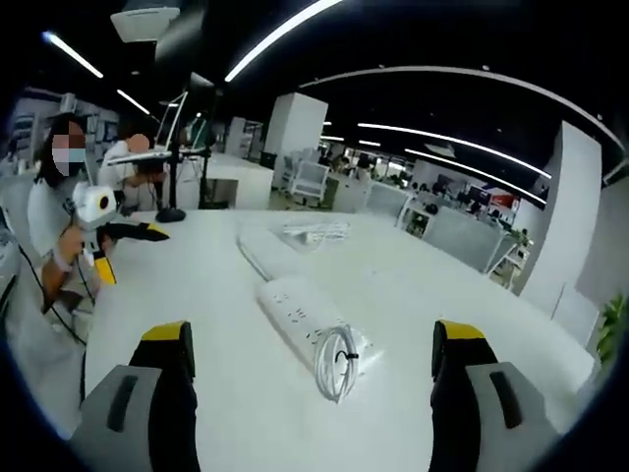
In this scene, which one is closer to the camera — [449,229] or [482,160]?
[449,229]

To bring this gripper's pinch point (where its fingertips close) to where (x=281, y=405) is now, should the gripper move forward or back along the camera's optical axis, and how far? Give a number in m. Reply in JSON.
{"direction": "forward", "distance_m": 0.038}

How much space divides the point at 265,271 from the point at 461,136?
14.747ft

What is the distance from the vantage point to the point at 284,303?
0.295 meters

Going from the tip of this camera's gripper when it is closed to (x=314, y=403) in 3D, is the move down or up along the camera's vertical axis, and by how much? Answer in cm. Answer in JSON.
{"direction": "down", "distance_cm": 13.0}

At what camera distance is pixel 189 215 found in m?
0.570

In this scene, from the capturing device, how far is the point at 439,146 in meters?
3.683

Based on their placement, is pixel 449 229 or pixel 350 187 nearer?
pixel 449 229

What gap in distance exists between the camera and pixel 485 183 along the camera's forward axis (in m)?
3.094

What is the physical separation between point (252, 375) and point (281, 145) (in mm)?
4531

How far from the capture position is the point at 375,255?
0.622 m

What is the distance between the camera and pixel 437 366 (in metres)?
0.071

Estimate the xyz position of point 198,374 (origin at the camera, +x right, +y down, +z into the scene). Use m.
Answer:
(-0.131, 0.157, 0.170)

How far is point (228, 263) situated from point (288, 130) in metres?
4.384

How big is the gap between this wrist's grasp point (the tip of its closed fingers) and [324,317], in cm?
16.5

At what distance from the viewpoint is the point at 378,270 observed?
524 millimetres

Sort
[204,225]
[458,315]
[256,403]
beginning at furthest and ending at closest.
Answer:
1. [204,225]
2. [458,315]
3. [256,403]

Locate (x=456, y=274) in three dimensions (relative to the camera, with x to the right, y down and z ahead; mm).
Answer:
(517, 141, 616)

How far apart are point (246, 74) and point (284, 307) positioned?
5.081m

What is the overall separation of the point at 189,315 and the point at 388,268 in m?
0.492

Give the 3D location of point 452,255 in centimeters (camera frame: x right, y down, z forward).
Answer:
(77.9, 10.8, 97.8)

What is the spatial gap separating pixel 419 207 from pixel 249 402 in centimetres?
272.1

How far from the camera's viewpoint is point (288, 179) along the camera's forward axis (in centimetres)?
412.6

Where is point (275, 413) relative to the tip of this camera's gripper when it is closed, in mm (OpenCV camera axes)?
(-50, 129, 27)

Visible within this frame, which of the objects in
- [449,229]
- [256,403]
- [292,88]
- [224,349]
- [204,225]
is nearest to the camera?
[256,403]

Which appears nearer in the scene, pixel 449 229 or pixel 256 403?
pixel 256 403

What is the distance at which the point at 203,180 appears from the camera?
1.596 meters
